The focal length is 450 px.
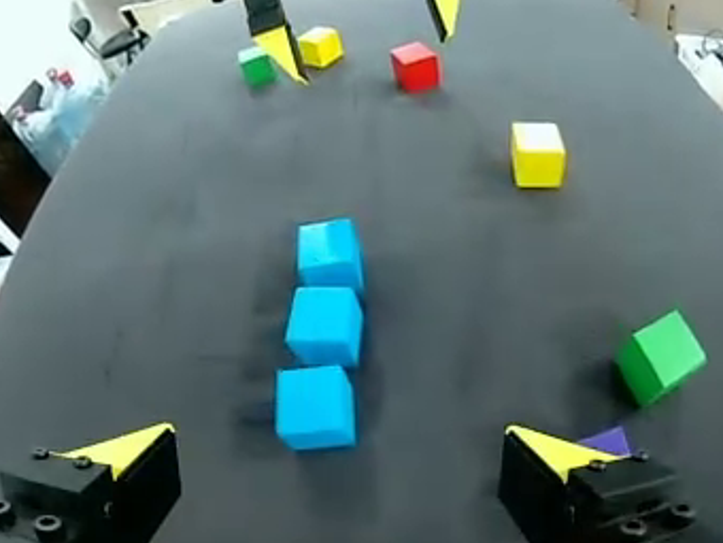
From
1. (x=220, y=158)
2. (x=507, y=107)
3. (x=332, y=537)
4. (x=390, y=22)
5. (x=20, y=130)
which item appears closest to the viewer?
(x=332, y=537)

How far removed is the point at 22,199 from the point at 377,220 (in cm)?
194.9

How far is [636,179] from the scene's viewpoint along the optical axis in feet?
0.862

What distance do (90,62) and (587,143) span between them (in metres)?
2.564

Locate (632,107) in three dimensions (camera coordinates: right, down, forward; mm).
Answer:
(228, -135, 306)

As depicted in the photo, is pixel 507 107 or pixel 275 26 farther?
pixel 507 107

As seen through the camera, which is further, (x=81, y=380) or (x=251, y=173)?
(x=251, y=173)

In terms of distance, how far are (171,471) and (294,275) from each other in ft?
0.599

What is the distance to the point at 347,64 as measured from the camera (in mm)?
409

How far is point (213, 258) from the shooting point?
289mm

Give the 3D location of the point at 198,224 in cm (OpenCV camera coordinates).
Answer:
(-11.9, -3.4, 31.2)

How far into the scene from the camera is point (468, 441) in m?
0.194

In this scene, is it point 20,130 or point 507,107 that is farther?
point 20,130

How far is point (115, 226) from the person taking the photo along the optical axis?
0.333 meters

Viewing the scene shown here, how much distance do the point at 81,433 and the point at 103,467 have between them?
0.215 meters

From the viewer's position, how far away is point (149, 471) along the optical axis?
80 millimetres

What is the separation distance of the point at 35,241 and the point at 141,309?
19.3 cm

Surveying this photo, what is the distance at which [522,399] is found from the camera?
200 mm

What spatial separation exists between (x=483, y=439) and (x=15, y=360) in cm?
33.5

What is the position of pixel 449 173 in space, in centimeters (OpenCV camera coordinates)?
(6.0, -6.6, 29.5)

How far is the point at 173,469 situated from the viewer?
93mm

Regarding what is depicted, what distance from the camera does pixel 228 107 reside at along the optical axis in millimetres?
405

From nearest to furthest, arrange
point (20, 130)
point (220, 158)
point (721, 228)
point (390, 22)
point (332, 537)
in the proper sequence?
point (332, 537) → point (721, 228) → point (220, 158) → point (390, 22) → point (20, 130)
